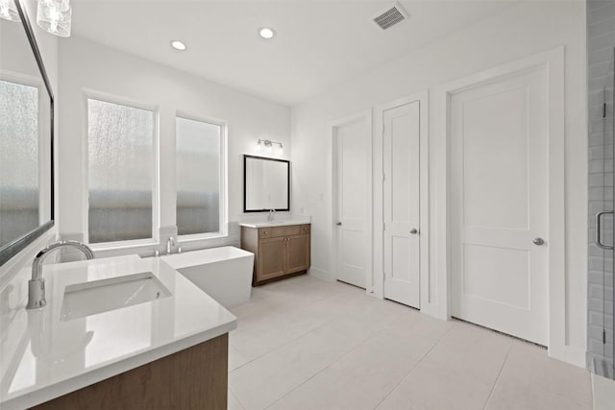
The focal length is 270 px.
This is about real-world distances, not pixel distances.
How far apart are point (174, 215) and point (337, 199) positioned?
2237 millimetres

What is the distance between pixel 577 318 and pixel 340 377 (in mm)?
1828

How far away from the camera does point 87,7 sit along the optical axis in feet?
7.68

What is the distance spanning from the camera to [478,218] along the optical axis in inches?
102

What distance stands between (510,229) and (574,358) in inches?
40.1

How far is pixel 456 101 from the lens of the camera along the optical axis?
2.71 m

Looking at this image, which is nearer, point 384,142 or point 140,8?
point 140,8

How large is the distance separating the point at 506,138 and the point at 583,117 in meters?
0.50

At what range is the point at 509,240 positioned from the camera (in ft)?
7.86

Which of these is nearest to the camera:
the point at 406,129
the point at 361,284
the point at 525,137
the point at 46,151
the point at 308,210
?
the point at 46,151

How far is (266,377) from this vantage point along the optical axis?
1847mm

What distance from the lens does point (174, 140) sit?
3402mm

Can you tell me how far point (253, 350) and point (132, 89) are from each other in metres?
3.11

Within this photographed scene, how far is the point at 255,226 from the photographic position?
12.0ft

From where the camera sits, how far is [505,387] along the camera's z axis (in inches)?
69.2

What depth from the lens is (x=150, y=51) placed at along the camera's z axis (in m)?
3.01

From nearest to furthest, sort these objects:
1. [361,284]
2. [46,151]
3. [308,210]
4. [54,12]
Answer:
[54,12], [46,151], [361,284], [308,210]

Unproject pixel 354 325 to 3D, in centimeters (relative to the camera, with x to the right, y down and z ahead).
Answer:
(45, 118, 260)

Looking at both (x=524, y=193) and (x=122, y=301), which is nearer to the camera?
(x=122, y=301)

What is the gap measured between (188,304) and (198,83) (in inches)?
135

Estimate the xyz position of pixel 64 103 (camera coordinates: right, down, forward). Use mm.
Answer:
(-2438, -1023, 2691)

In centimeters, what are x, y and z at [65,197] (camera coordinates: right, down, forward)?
(-244, -8, 271)

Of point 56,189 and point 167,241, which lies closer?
point 56,189
